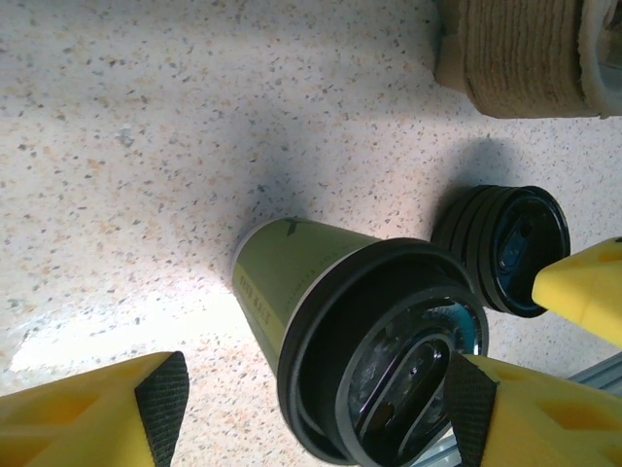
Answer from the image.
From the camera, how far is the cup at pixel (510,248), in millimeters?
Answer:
271
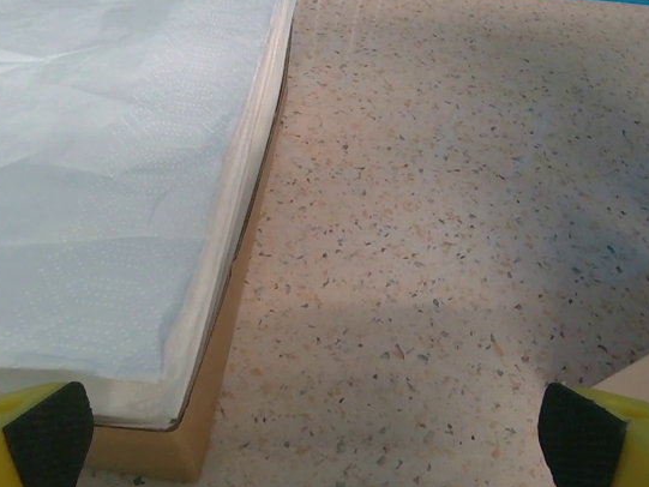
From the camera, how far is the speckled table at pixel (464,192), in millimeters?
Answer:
237
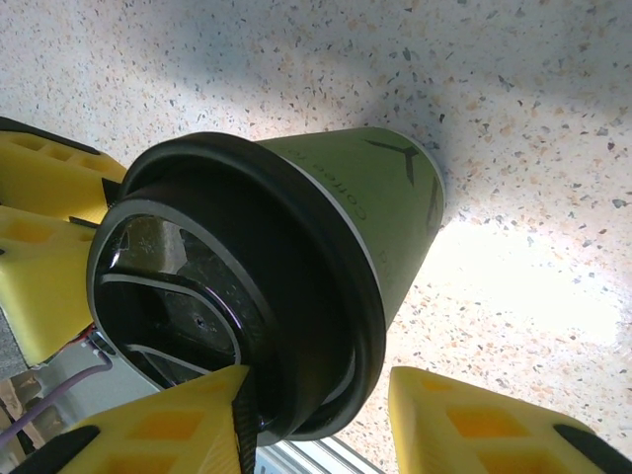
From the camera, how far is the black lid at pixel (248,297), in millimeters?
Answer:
79
